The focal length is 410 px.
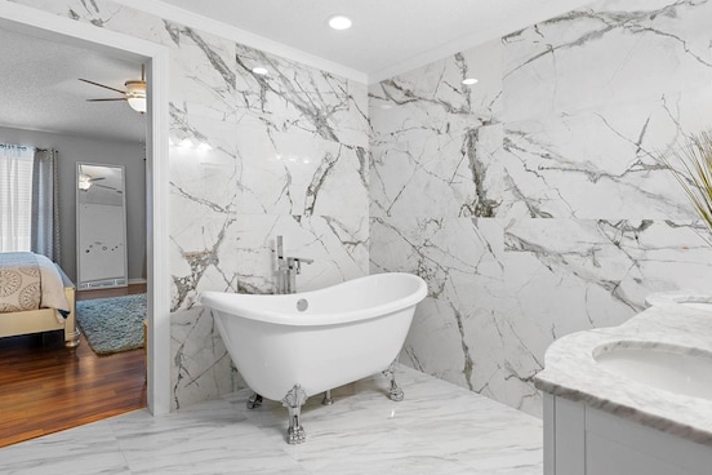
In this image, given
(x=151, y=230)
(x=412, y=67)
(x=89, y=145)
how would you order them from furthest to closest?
(x=89, y=145) → (x=412, y=67) → (x=151, y=230)

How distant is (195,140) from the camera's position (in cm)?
244

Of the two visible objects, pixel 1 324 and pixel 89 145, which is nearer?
pixel 1 324

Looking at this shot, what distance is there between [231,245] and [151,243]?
48cm

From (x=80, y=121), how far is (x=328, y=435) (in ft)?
18.1

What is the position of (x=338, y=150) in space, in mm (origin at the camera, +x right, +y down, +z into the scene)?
(-139, -686, 3207)

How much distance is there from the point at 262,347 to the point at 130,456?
0.79m

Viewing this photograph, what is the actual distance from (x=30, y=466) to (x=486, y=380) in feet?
7.97

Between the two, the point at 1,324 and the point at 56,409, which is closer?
the point at 56,409

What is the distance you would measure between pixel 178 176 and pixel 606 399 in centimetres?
232

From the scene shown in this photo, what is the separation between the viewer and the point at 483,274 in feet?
8.68

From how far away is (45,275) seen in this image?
349cm

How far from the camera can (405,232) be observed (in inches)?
123

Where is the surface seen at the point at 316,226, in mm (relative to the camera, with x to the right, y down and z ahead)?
(-299, -84, 3083)

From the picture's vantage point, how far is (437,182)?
9.49 feet

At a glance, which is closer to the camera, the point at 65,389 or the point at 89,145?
the point at 65,389

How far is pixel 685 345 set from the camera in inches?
36.5

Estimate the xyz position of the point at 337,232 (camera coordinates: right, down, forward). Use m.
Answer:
(-0.15, -0.04, 3.22)

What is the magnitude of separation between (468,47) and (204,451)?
9.15ft

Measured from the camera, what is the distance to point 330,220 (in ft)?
10.4

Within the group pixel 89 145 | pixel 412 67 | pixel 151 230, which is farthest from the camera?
pixel 89 145

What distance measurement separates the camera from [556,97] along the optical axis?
2265 millimetres

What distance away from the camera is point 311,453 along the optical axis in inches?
77.4
